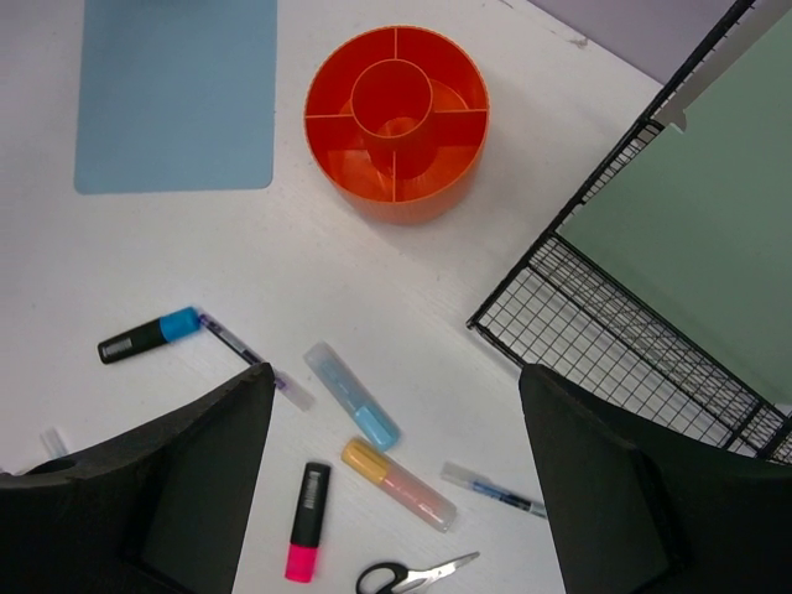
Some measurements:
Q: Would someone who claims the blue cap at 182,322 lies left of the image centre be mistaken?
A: no
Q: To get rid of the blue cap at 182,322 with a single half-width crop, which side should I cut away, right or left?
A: left
